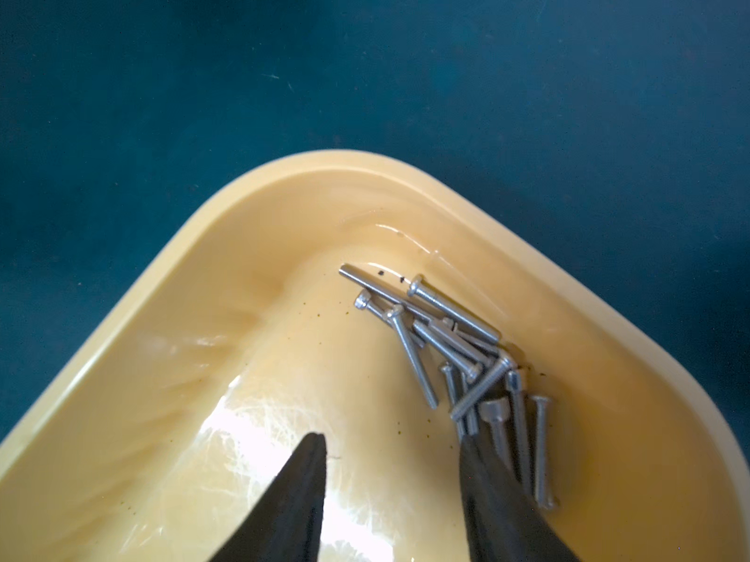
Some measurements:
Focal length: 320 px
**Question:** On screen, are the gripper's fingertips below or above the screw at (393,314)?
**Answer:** below

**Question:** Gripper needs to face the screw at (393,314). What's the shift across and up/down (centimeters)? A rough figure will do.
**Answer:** right by 0, up by 1

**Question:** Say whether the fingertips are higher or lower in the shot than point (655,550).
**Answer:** higher

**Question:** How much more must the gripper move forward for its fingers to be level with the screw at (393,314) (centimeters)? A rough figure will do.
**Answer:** 6

